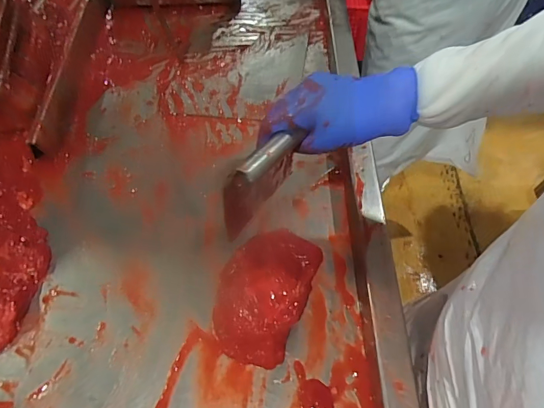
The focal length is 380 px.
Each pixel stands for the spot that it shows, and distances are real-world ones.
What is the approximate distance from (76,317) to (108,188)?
0.206m

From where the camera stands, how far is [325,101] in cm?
37.5

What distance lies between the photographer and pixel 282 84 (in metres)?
0.701

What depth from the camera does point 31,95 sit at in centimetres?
66.6

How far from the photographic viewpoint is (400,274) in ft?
4.260

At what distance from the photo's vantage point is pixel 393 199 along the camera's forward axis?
1.457 m

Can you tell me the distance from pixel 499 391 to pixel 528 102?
273 mm

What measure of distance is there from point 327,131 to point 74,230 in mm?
415

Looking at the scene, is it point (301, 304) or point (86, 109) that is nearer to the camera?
point (301, 304)

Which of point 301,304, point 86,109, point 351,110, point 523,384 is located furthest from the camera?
point 86,109

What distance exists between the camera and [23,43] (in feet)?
2.236

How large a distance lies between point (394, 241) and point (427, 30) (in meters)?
0.745

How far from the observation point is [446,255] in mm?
1346

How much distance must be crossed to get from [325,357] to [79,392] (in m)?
0.299

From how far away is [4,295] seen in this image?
513mm

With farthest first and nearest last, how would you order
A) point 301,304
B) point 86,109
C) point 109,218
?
1. point 86,109
2. point 109,218
3. point 301,304

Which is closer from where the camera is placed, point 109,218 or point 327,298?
point 327,298

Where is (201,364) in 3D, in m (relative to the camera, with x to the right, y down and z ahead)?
(-0.087, 0.196, 0.468)

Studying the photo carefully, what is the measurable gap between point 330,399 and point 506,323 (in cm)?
29.3

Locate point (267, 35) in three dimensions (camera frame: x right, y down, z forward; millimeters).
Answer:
(-8, -337, 767)

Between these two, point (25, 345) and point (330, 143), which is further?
point (25, 345)

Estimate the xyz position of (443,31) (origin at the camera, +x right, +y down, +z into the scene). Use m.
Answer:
(0.371, -0.372, 0.830)

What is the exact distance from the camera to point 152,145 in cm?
65.3
